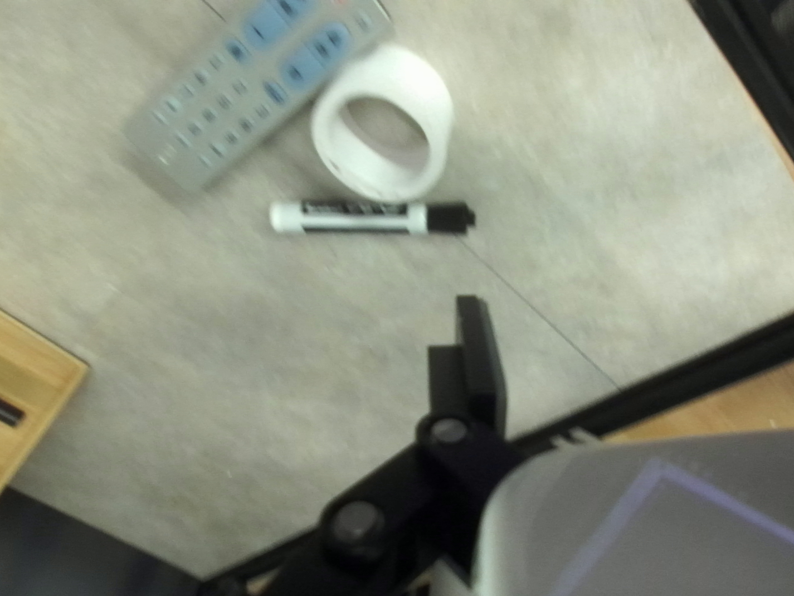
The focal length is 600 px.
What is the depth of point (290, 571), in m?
0.091
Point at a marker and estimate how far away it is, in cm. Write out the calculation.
Location: (372, 218)
Endpoints: (269, 216), (474, 218)
Size in the image = sqrt((474 - 269)^2 + (218 - 216)^2) = 205 px
Actual size ≈ 12.3 cm
Depth = focal length * actual size / size in the image = 600 * 12.3 / 205 = 36.0 cm
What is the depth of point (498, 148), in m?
0.327
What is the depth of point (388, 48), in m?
0.283
